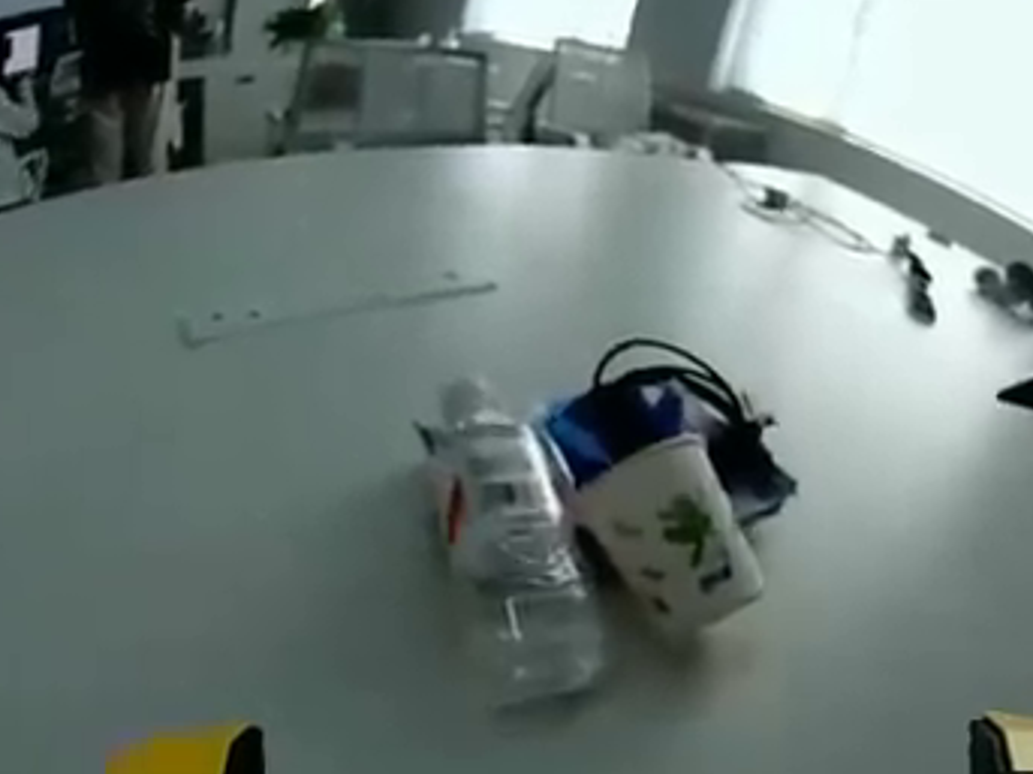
In camera coordinates, the paper cup has a depth of 27.4 cm.
A gripper closing on the paper cup needs an opening of about 5.8 cm.
